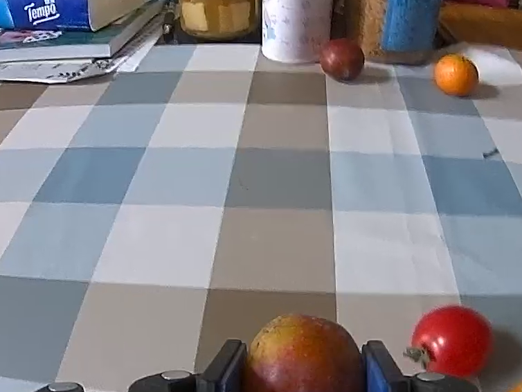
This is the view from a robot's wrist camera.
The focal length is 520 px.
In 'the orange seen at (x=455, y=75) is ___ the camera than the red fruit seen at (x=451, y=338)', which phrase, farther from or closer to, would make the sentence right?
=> farther from
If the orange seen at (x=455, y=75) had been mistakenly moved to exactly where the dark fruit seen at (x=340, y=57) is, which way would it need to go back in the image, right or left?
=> right
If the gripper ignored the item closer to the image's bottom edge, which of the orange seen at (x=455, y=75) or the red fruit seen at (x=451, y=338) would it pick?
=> the orange
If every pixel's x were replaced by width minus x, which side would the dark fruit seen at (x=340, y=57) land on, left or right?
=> left
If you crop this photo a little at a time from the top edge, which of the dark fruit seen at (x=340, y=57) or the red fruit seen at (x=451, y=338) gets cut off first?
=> the dark fruit
